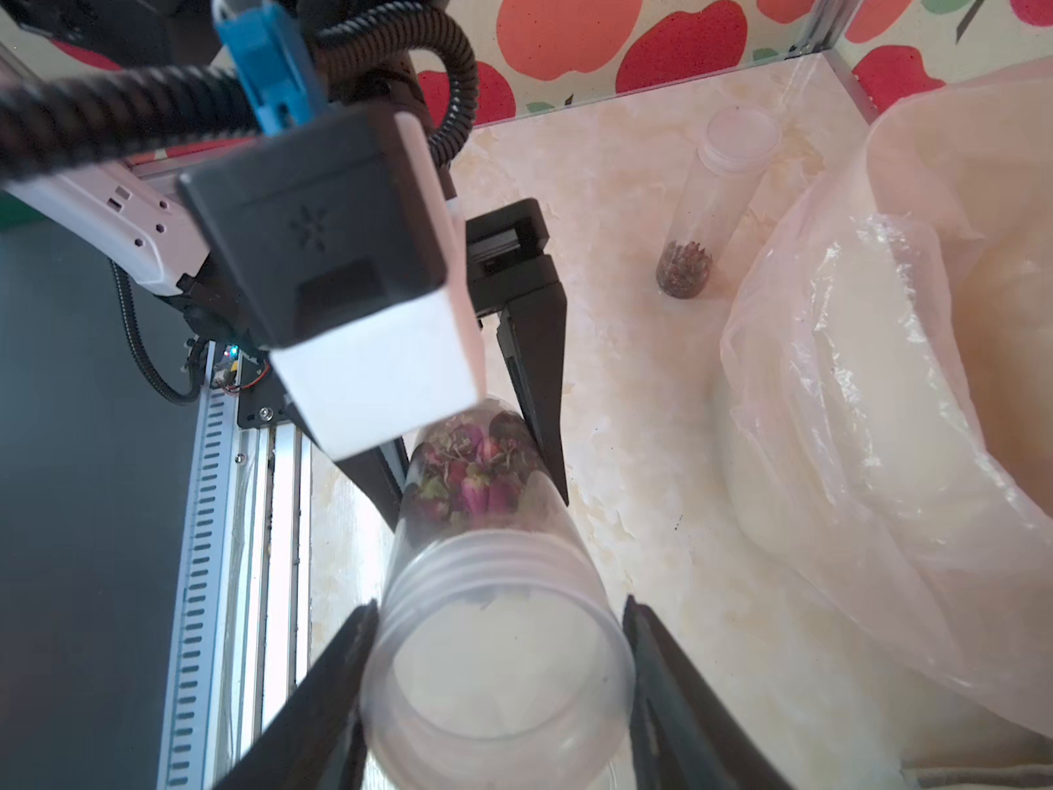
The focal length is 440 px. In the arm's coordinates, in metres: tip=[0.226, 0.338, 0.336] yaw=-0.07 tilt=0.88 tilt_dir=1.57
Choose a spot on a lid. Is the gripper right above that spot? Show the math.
Lid: at (741, 135)
Spot straight below the gripper: (528, 600)
Offset right in the picture: about 0.167 m
Offset up in the picture: about 0.295 m
Picture right, in the arm's axes = (cos(yaw), sin(yaw)) = (cos(-0.07), sin(-0.07)) = (0.998, -0.070)
Picture up, in the arm's axes = (-sin(yaw), cos(yaw)) = (0.070, 0.998)
Move = offset right * picture right + offset up * picture up = 0.167 * (0.998, -0.070) + 0.295 * (0.070, 0.998) = (0.187, 0.283) m
Target = tip + move = (0.226, 0.338) + (0.187, 0.283) = (0.413, 0.621) m
Length of the move = sqrt(0.187^2 + 0.283^2) = 0.339 m
Lined up (within 0.02 m)? 0.339 >= 0.02, so no
